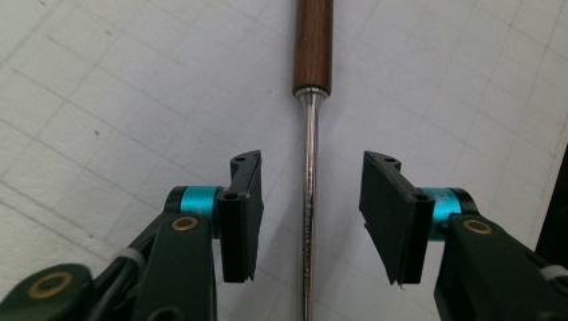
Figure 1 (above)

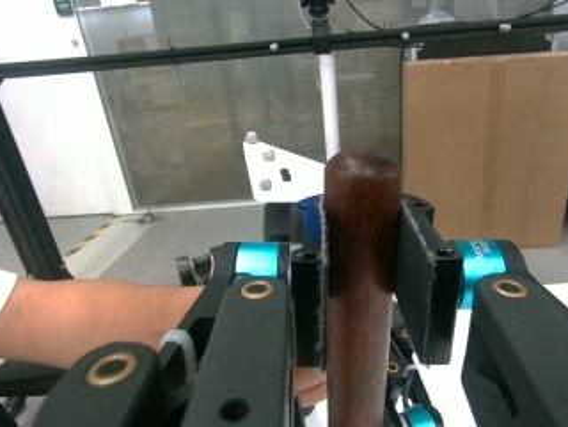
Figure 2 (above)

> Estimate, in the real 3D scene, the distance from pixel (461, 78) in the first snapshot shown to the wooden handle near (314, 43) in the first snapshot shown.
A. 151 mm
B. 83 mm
B. 83 mm
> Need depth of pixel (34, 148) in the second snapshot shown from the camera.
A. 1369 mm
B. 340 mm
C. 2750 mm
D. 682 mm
C. 2750 mm
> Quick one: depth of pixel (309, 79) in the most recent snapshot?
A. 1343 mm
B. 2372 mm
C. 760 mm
B. 2372 mm
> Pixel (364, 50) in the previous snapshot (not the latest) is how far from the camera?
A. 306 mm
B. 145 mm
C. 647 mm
B. 145 mm
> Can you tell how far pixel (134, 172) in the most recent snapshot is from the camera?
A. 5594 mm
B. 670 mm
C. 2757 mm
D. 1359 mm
C. 2757 mm
